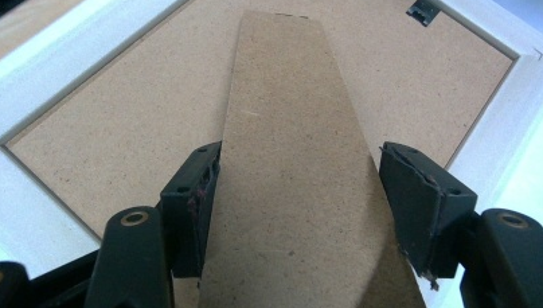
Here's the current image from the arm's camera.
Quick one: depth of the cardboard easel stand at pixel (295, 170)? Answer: 8.7 cm
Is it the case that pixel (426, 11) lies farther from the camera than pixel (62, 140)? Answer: Yep
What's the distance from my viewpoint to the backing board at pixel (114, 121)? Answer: 16.2 cm
